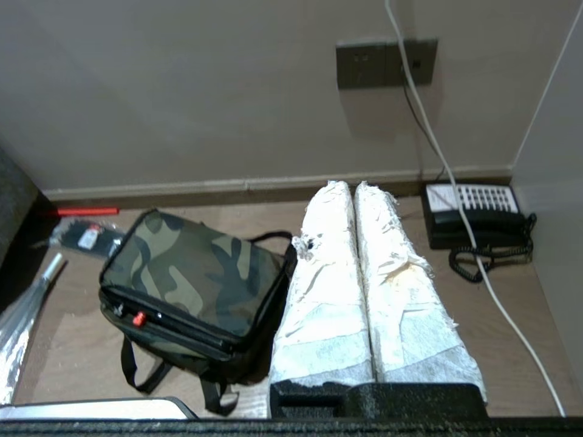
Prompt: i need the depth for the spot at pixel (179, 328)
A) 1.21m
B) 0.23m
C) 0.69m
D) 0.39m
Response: C

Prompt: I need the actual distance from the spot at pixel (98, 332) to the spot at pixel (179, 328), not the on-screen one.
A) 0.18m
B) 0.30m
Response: B

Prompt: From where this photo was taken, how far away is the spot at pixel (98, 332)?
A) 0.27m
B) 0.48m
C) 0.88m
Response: C

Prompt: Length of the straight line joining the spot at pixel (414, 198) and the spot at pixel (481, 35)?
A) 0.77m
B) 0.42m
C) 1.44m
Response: B

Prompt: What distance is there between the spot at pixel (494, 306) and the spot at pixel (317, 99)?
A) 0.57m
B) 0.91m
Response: A

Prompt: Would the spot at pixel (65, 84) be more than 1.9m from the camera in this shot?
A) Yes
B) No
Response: B

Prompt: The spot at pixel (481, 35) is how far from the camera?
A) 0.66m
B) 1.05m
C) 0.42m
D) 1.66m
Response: A

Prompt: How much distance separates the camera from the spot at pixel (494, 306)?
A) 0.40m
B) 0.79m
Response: B

